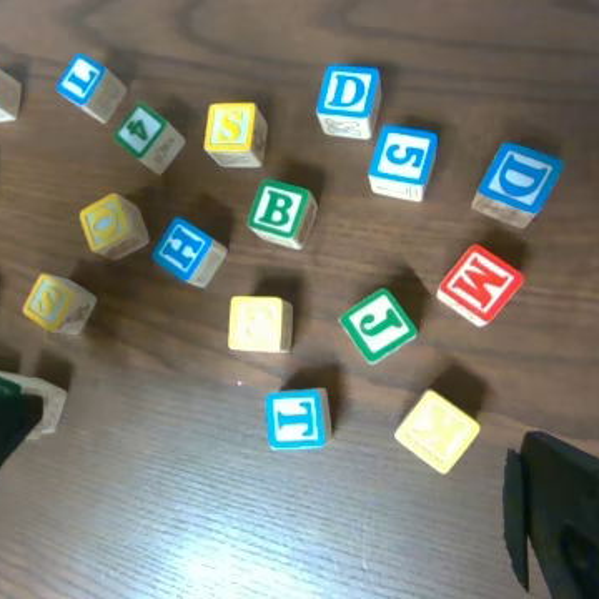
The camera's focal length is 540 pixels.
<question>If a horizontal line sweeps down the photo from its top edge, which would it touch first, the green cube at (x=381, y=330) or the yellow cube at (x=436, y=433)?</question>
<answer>the green cube</answer>
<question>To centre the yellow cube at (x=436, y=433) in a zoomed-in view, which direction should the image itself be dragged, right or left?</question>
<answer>left</answer>
